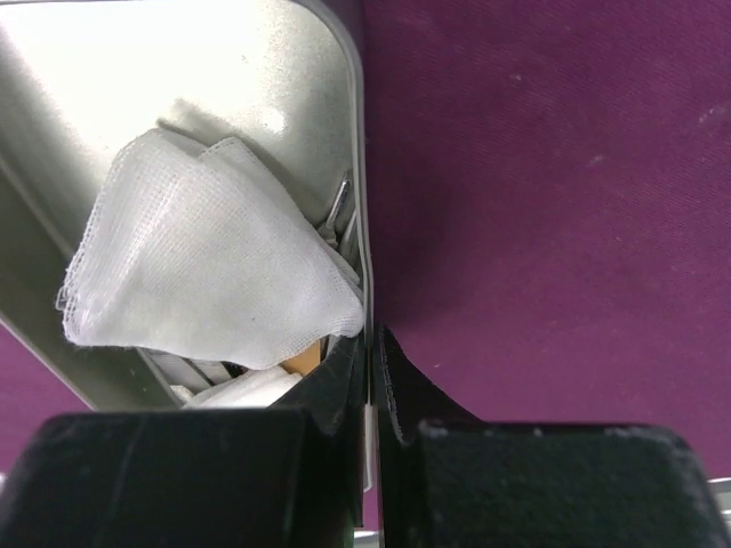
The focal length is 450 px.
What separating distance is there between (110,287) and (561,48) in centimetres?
12.0

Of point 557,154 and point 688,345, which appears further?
point 688,345

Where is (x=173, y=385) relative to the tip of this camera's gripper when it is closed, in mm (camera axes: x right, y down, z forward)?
(-74, 21, 17)

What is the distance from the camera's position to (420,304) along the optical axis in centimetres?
15.0

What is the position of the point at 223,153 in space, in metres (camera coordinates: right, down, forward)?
(-0.035, -0.030, 0.104)

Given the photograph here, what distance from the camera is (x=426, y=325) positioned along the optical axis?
0.16 metres

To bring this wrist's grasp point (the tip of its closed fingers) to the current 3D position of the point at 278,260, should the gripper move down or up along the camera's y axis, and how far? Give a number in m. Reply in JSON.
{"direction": "up", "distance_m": 0.023}

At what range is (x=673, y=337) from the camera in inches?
5.86

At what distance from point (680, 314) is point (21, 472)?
0.16m

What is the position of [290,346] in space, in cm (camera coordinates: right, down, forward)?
(-2.5, 1.9, 13.4)

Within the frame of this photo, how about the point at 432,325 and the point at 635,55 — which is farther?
the point at 432,325

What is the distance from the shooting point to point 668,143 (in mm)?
102

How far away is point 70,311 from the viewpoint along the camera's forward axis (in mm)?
120

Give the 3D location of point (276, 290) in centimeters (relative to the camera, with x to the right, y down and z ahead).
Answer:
(-2.6, 0.3, 12.1)

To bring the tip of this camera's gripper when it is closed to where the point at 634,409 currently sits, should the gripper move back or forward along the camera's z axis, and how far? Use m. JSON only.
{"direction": "forward", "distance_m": 0.033}

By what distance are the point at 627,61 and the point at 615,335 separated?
0.09 m

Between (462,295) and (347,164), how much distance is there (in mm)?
60

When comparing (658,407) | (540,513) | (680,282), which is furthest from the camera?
(658,407)

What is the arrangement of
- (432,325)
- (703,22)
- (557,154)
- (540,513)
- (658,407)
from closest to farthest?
(540,513)
(703,22)
(557,154)
(432,325)
(658,407)

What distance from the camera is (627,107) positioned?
0.10m

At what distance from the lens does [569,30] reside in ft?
0.29

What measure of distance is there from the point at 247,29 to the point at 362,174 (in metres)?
0.04

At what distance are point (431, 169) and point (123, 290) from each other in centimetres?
8.5

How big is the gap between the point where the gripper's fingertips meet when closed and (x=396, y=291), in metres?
0.02

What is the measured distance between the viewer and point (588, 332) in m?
0.15

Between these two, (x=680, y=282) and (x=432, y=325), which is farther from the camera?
(x=432, y=325)

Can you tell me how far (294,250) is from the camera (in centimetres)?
11.5
